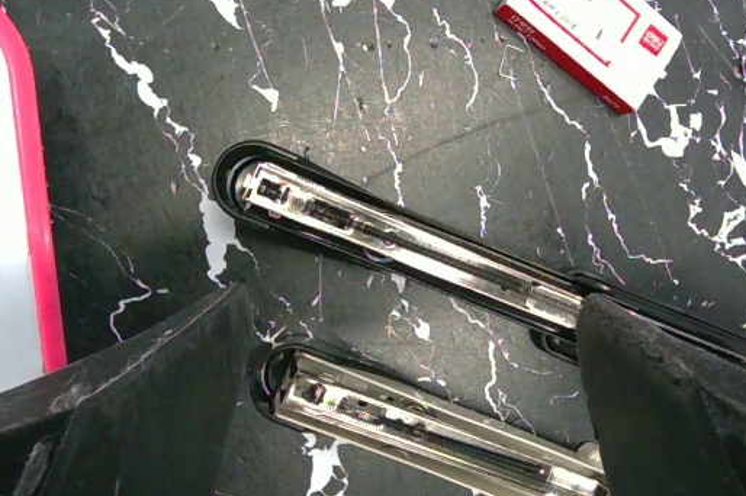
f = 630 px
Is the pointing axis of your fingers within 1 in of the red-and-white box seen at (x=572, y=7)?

no

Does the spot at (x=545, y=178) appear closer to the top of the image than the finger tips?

yes

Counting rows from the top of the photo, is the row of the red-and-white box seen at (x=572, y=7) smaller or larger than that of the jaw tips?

smaller

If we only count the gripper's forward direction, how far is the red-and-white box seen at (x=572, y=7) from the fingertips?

14 cm

